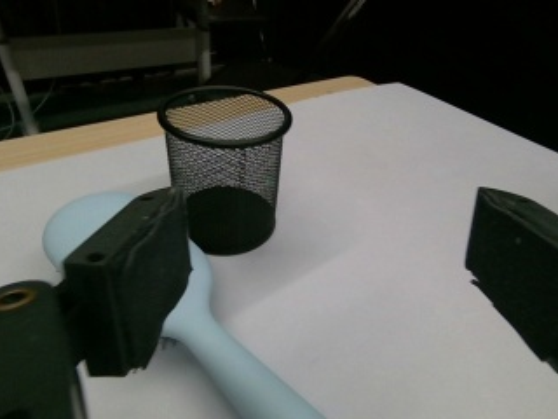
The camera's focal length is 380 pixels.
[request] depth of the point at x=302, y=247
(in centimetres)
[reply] about 30.5 centimetres
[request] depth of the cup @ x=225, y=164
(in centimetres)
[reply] about 24.1 centimetres
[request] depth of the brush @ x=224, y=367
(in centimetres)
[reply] about 19.2 centimetres
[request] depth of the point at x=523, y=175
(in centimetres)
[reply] about 42.7 centimetres
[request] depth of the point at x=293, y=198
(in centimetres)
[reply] about 35.4 centimetres
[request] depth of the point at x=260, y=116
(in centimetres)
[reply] about 29.3 centimetres
